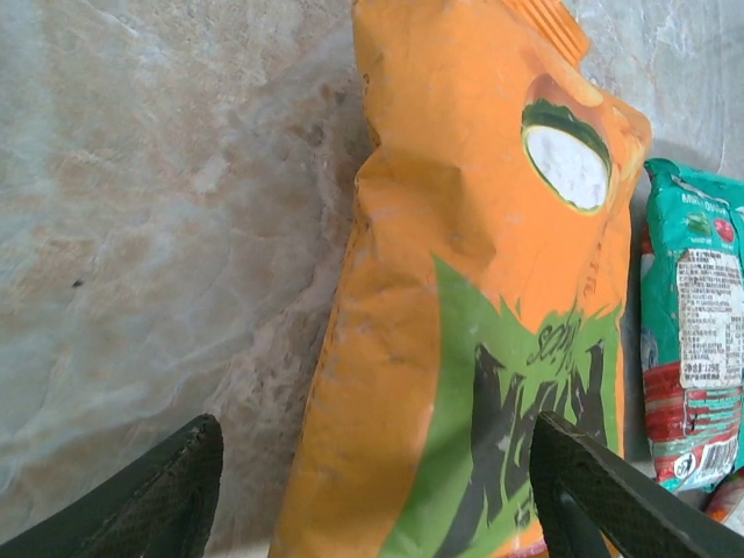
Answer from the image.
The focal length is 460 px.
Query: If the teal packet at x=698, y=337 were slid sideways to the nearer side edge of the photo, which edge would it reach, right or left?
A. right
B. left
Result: A. right
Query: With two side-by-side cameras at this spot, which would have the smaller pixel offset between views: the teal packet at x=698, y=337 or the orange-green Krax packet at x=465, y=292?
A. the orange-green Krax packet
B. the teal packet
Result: B. the teal packet
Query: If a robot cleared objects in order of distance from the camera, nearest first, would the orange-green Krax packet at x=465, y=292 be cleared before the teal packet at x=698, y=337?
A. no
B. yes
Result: B. yes
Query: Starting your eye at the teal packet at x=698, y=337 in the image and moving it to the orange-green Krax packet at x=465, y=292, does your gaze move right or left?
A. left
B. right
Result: A. left
